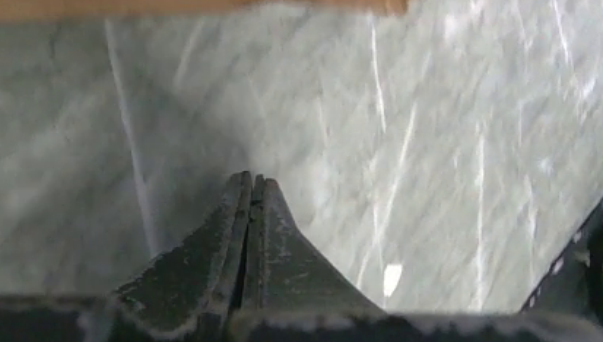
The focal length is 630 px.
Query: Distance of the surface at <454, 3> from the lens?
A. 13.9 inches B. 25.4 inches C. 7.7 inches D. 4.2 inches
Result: C. 7.7 inches
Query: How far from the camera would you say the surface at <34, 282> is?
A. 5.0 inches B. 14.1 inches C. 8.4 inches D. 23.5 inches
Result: A. 5.0 inches
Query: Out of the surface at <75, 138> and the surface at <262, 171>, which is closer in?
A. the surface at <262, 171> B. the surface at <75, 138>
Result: B. the surface at <75, 138>
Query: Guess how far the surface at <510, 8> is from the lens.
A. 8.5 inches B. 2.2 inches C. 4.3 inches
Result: A. 8.5 inches
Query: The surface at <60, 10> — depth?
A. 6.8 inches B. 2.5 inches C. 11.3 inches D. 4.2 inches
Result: D. 4.2 inches
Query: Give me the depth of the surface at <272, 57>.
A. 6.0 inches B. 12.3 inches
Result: A. 6.0 inches
